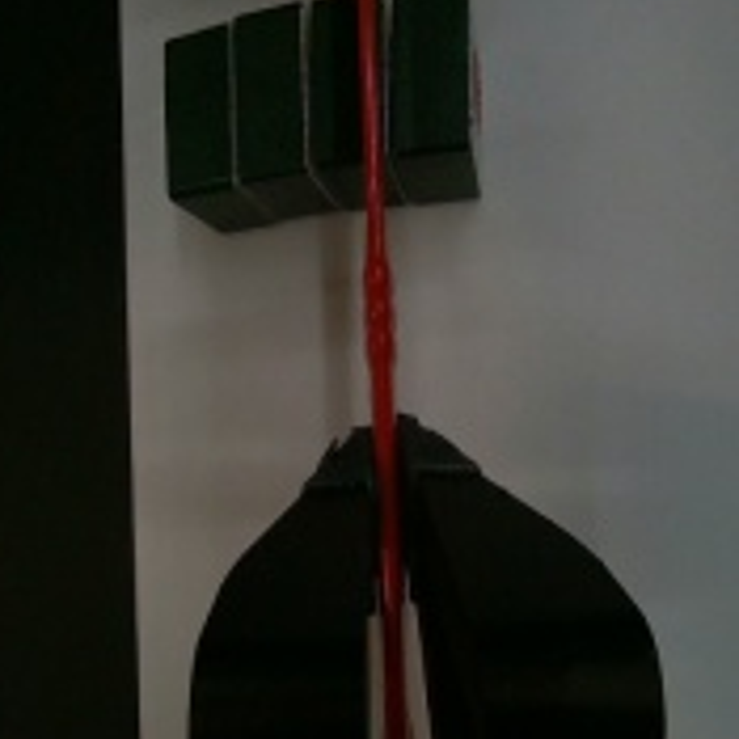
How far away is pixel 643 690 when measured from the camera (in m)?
0.072

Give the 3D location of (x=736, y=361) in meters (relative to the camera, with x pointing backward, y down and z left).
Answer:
(-0.187, -0.002, -0.102)

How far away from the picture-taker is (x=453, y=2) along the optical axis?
0.568 feet

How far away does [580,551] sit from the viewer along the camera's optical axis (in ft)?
0.291

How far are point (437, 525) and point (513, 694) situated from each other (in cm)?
2.8

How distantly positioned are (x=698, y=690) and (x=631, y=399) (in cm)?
6.3

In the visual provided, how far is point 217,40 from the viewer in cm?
19.1

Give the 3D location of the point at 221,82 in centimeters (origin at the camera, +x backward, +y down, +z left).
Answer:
(-18.9, -6.2, 4.3)

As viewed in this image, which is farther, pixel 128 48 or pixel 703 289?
pixel 128 48

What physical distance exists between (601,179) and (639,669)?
0.148 metres

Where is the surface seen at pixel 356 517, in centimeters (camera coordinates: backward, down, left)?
(-10.2, 1.7, 0.2)

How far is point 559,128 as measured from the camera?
20.2 cm

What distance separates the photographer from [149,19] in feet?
0.773

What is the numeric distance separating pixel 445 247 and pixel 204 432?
92 mm

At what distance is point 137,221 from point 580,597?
196 millimetres

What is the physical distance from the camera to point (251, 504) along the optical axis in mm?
216

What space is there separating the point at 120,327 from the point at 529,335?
0.458ft

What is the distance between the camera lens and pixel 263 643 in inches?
2.95

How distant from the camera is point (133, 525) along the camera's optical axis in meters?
0.225

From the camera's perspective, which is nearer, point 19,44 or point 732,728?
point 732,728

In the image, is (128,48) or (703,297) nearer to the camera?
(703,297)
